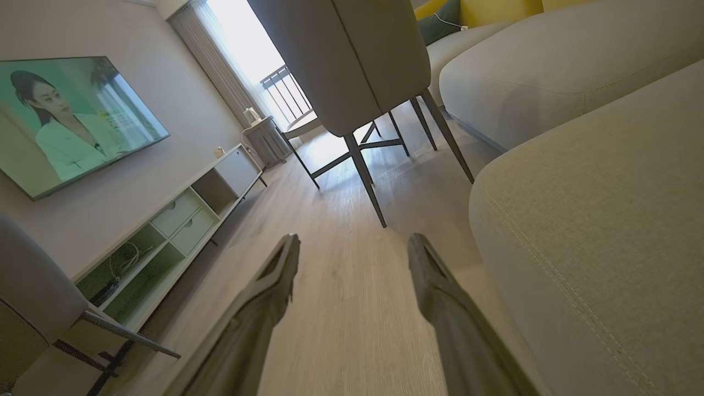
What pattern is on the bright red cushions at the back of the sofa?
The bright cushions at the back of the sofa are yellow, not red.

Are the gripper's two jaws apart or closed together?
Apart, with nothing between them

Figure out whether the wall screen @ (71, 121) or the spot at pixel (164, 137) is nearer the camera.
The wall screen @ (71, 121)

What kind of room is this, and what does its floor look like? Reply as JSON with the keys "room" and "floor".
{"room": "living room", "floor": "light wood-look planks"}

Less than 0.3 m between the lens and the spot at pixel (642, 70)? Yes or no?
No

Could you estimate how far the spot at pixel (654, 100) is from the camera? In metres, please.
0.35 m

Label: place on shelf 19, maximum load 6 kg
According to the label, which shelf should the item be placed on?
The item should be placed on shelf 19.

